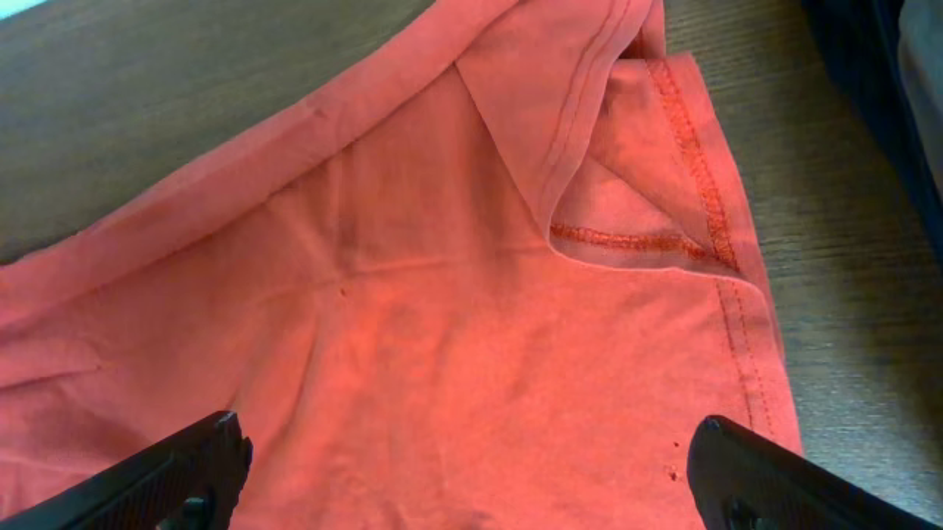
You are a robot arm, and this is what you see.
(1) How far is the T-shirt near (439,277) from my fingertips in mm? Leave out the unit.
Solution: 115
